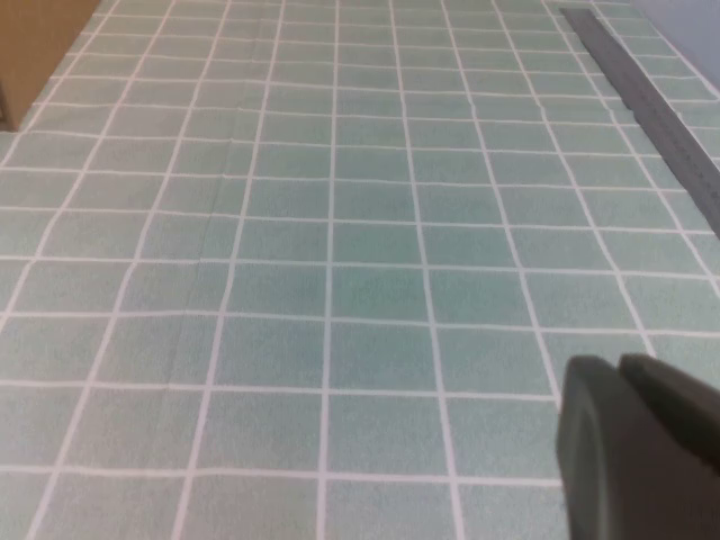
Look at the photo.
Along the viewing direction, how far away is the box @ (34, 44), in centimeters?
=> 45.2
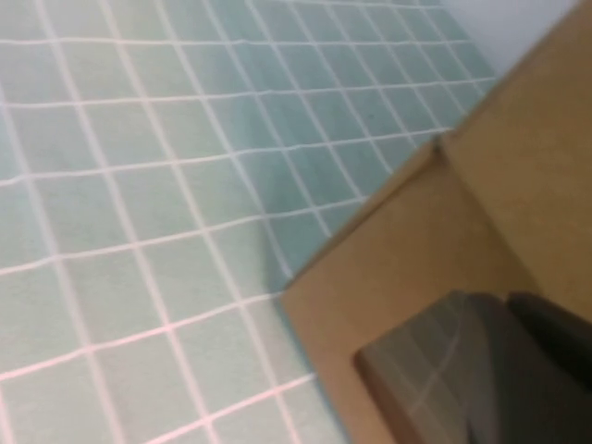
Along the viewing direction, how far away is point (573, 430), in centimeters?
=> 6.4
